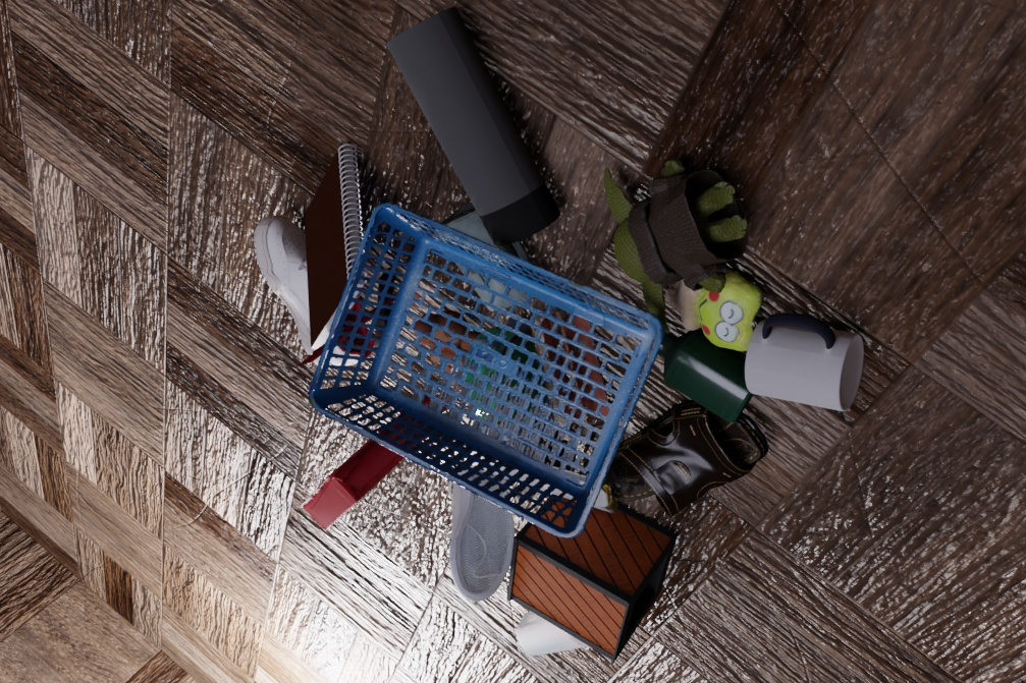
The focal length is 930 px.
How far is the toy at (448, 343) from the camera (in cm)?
124.7
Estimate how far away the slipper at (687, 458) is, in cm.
112.8
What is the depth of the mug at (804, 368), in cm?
93.3
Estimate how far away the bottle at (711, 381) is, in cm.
103.0
